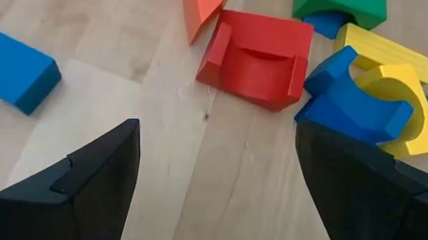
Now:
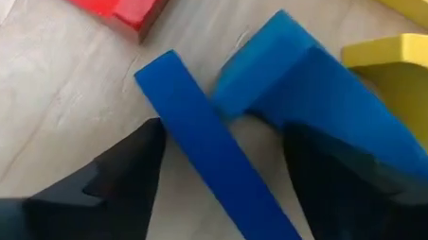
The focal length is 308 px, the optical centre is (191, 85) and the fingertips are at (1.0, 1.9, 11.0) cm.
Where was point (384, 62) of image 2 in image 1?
[375, 80]
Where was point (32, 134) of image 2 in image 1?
[239, 168]
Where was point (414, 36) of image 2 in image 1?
[385, 66]
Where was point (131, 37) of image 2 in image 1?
[279, 108]
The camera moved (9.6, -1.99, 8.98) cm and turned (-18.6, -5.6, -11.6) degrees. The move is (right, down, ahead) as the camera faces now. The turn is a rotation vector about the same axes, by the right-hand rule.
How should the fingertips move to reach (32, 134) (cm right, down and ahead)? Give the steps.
In image 1: (239, 168)
Lens distortion: small
Corrected for the turn = (239, 168) rotated by (18.6, 5.6, 11.6) degrees = (261, 78)
Shift in x = 261 - 32 = 229 px
Pixels from centre = 261 - 191 = 70 px
Depth = (focal length * move right - pixels from centre * move ahead) / shift = (308 * 9.6 - 70 * 8.98) / 229 = (2956.8 - 628.6) / 229 = 2328.2 / 229 = 10.2 cm
Right of the camera = (x - centre x) * depth / focal length = (32 - 191) * 10.2 / 308 = -5.3 cm
Down from the camera = (y - centre y) * depth / focal length = (134 - 85) * 10.2 / 308 = 1.6 cm
From the fingertips = (right, down, depth) - fingertips = (-5.3, 1.6, 10.2) - (1.0, 1.9, 11.0) = (-6.3, -0.3, -0.8) cm
Between the fingers? no
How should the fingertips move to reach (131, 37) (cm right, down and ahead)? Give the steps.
In image 1: (279, 108)
Lens distortion: small
Corrected for the turn = (279, 108) rotated by (18.6, 5.6, 11.6) degrees = (318, 28)
Shift in x = 318 - 131 = 187 px
Pixels from centre = 318 - 191 = 127 px
Depth = (focal length * move right - pixels from centre * move ahead) / shift = (308 * 9.6 - 127 * 8.98) / 187 = (2956.8 - 1140.46) / 187 = 1816.34 / 187 = 9.7 cm
Right of the camera = (x - centre x) * depth / focal length = (131 - 191) * 9.7 / 308 = -1.9 cm
Down from the camera = (y - centre y) * depth / focal length = (37 - 85) * 9.7 / 308 = -1.5 cm
From the fingertips = (right, down, depth) - fingertips = (-1.9, -1.5, 9.7) - (1.0, 1.9, 11.0) = (-2.9, -3.4, -1.3) cm
Between the fingers? no
